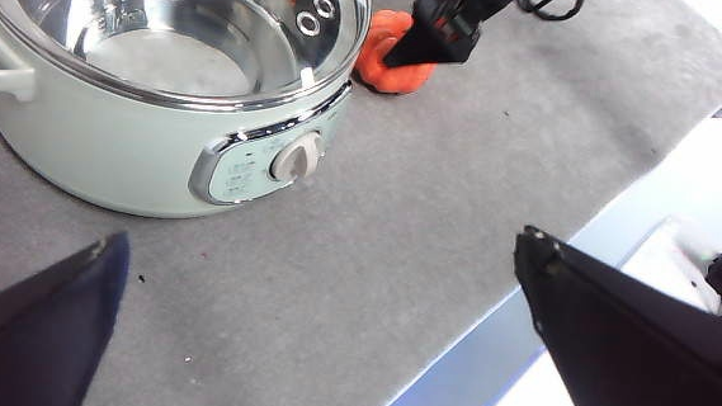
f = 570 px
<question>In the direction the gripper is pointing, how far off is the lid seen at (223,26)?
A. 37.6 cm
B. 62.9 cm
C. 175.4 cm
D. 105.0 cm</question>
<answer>A</answer>
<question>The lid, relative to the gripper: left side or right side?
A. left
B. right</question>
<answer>A</answer>
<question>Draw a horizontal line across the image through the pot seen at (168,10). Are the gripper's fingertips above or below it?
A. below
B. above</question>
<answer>A</answer>
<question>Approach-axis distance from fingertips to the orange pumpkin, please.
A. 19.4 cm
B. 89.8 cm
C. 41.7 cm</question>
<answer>C</answer>
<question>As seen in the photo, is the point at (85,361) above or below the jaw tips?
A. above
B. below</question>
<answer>B</answer>
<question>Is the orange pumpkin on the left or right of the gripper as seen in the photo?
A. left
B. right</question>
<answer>B</answer>
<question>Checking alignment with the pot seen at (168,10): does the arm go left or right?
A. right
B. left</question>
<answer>B</answer>
